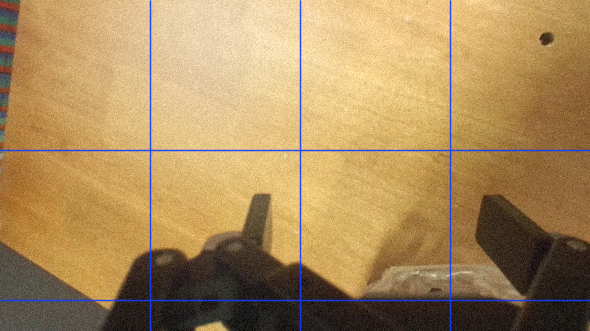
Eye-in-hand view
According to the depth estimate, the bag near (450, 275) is 12.8 inches from the camera.
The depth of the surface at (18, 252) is 21.5 inches.
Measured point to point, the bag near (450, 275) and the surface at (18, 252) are 22.2 inches apart.
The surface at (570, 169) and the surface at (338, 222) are 7.6 inches apart.
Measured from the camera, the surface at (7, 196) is 21.0 inches away.
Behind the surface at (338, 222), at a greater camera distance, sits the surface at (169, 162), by 2.5 inches.
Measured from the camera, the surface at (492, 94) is 11.8 inches away.
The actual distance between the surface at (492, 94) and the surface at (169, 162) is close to 12.7 inches.
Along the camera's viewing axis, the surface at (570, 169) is 11.2 inches out.
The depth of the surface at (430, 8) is 12.2 inches.
